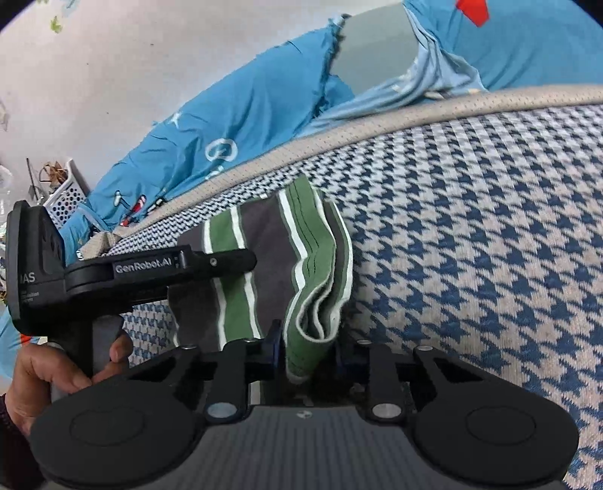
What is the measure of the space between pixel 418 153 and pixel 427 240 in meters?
0.120

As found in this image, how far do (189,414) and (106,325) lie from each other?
6.48 inches

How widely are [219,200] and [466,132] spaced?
381 mm

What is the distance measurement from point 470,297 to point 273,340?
5.05 inches

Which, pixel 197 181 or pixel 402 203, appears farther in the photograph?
pixel 197 181

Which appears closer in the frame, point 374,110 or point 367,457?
point 367,457

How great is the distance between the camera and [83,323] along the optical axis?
0.502 feet

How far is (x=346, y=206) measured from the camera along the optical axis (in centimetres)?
27.0

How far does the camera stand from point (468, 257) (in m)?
0.172

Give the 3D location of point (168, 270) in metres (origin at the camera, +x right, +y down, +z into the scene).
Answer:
(-0.082, 0.004, 0.158)

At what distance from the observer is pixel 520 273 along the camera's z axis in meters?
0.144

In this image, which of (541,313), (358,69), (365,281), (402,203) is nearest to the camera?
(541,313)

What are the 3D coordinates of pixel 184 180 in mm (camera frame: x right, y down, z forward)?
(-244, -169, 524)

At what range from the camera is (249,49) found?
1.308 feet

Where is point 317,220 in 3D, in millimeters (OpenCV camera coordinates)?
(10, -29, 189)

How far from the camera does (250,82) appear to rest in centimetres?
37.6

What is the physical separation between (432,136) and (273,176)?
233 mm

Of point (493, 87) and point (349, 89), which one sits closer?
point (493, 87)

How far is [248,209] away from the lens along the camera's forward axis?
0.229 m

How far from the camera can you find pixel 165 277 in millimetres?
155

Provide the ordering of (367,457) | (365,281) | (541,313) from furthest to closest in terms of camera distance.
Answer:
(365,281)
(541,313)
(367,457)

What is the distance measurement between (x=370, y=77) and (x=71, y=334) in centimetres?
43.3

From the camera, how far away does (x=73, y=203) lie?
73.5cm
